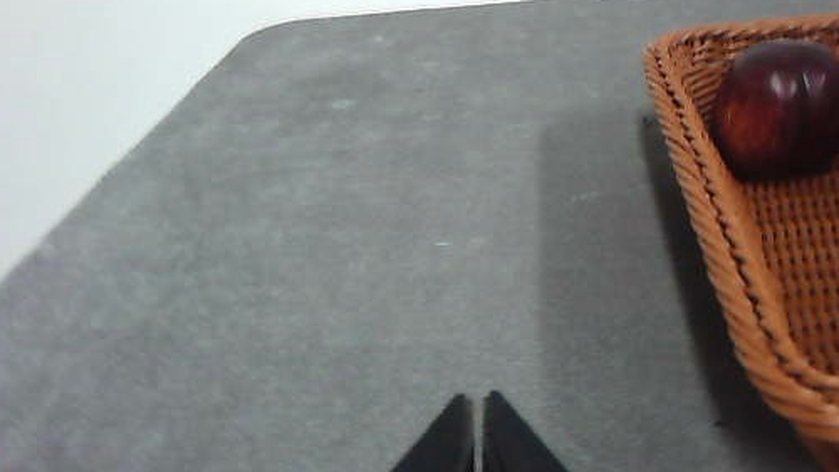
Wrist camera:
**Would a gripper entering from the right border of the photo reach the dark purple fruit at (782,106) sooner than one entering from the left border?**
yes

**If the camera wanted to lean toward the dark purple fruit at (782,106), which way would it lean, left or right?**
right

